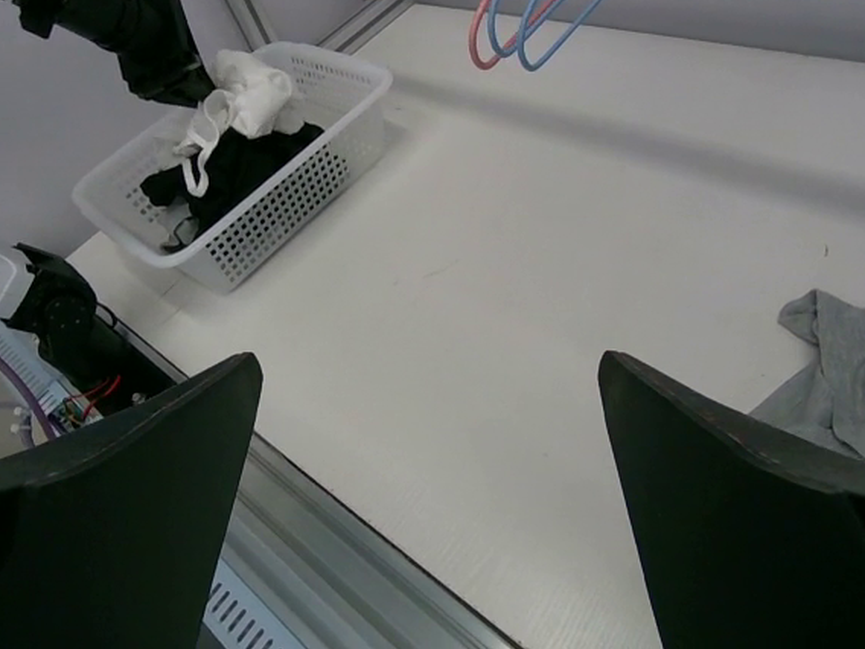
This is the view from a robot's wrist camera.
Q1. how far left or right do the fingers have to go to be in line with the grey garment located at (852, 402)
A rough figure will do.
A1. 12 in to the right

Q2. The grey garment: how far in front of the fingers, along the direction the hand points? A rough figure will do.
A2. 5 in

